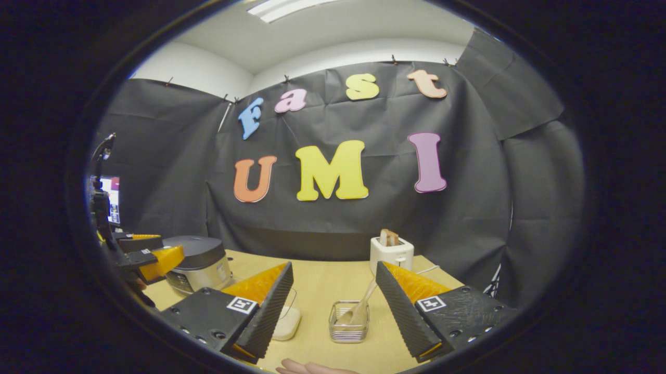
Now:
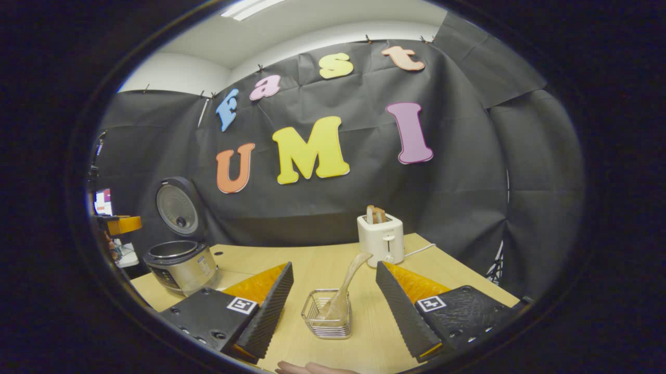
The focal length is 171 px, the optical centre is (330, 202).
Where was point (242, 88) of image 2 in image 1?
[267, 97]
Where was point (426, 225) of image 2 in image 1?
[433, 249]
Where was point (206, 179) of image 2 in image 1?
[223, 185]
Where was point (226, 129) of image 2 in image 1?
[247, 138]
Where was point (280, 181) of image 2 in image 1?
[299, 197]
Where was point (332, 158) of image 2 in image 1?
[353, 181]
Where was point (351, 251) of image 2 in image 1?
[362, 268]
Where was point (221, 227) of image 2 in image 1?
[232, 234]
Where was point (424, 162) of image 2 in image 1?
[437, 191]
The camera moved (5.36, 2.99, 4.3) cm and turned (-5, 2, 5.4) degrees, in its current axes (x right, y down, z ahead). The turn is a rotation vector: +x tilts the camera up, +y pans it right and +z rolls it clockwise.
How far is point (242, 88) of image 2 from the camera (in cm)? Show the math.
Match in image 1: (267, 97)
Lens distortion: too large to triangulate
Estimated depth ≈ 81.7 cm
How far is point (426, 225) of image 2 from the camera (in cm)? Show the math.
Match in image 1: (433, 249)
Lens distortion: too large to triangulate
Estimated depth ≈ 67.5 cm
